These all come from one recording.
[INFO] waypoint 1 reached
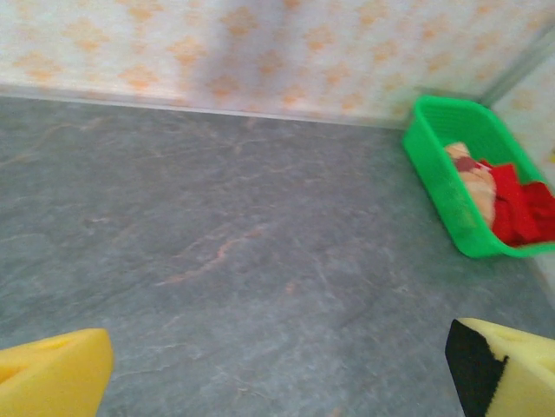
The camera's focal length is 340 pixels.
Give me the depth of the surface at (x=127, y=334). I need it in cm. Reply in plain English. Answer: 40.2 cm.
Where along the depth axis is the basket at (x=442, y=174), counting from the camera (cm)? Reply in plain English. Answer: Depth: 65.6 cm.
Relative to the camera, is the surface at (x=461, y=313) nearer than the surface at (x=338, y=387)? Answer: no
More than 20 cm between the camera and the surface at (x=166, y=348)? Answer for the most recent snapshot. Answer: yes
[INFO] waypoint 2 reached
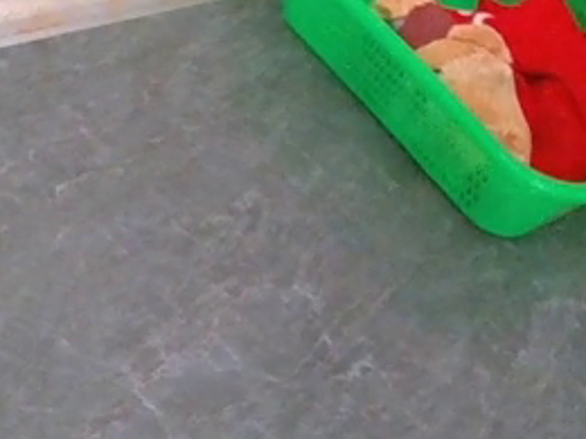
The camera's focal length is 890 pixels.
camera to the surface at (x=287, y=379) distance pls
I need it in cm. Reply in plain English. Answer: 57.8 cm from the camera.
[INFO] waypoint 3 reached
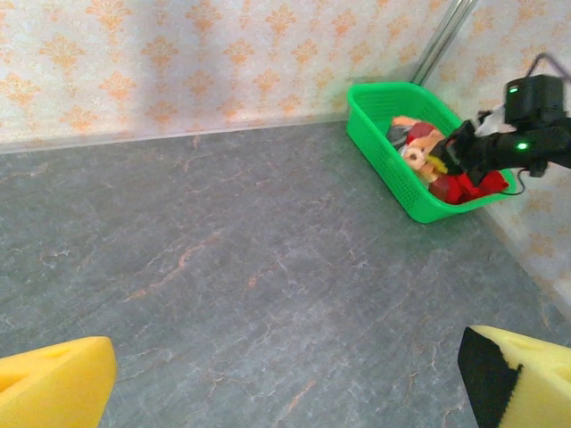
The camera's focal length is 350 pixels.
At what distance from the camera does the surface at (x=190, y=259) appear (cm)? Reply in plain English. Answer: Close to 54.9 cm.
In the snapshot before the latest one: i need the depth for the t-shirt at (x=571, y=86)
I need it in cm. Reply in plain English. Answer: 74.7 cm or so.
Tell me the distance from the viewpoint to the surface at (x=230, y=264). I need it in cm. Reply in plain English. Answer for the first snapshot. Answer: About 49.1 cm from the camera.
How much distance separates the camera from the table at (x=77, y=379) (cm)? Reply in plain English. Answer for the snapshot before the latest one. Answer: It's roughly 53.4 cm from the lens.
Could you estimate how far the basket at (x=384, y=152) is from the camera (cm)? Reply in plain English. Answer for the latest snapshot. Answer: 71.6 cm, roughly.
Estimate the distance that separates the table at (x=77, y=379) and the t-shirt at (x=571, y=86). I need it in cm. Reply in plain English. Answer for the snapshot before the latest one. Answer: About 46.4 cm.
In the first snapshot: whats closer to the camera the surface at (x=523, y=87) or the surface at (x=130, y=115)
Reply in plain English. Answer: It's the surface at (x=130, y=115).
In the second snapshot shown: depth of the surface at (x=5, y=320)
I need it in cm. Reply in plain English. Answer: 54.6 cm, roughly.
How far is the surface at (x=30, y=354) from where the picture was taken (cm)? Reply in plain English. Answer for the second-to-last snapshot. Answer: About 53.5 cm.
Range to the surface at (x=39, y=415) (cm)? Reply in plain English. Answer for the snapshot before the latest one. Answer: Roughly 51.1 cm.
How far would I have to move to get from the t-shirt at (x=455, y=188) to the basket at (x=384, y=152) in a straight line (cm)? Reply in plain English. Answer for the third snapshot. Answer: That's roughly 15.6 cm.
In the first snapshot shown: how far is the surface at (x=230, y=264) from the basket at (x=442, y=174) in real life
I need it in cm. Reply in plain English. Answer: I'd say 44.8 cm.
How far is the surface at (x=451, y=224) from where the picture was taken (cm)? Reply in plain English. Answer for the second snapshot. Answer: The depth is 71.7 cm.
